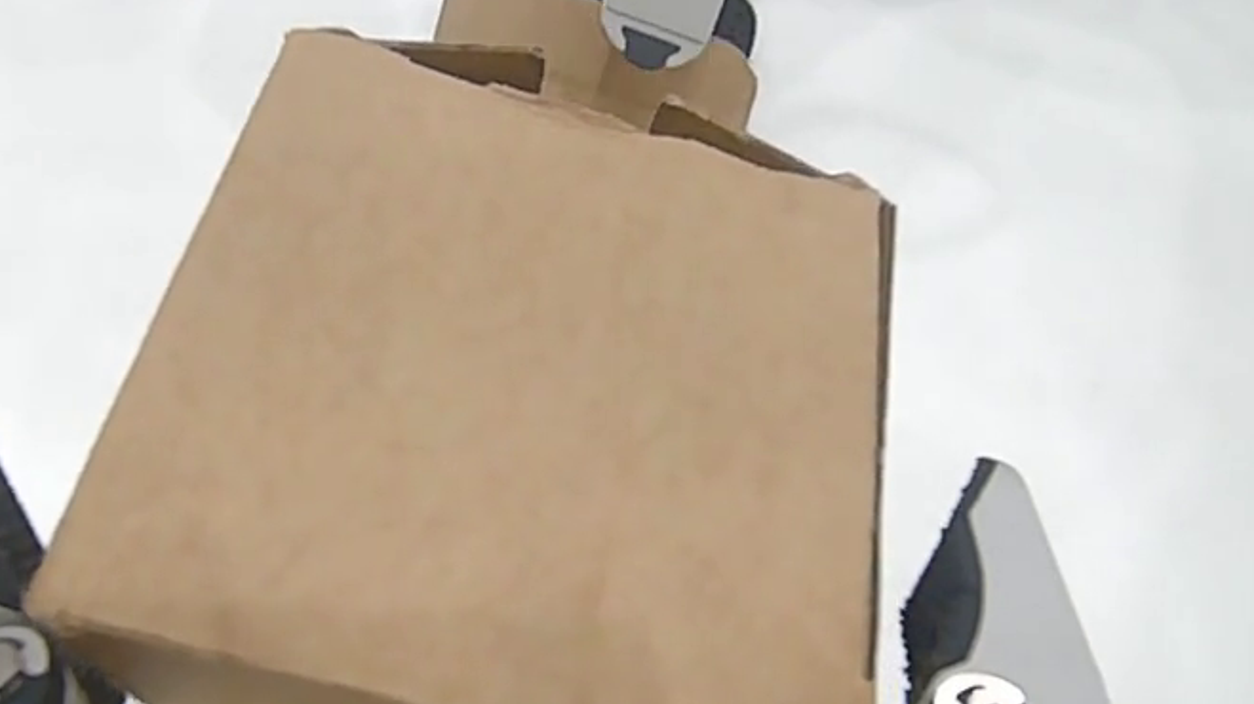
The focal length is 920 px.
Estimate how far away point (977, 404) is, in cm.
20.3
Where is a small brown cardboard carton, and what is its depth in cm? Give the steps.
Pixel: (488, 461)
Edge pixels: (158, 312), (878, 489)
Size in pixels = sqrt((878 - 158)^2 + (489 - 312)^2) = 741 px
True size ≈ 7.9 cm
Depth = focal length * true size / size in pixels = 920 * 7.9 / 741 = 9.8 cm
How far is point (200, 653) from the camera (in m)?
0.080
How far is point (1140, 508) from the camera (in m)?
0.197
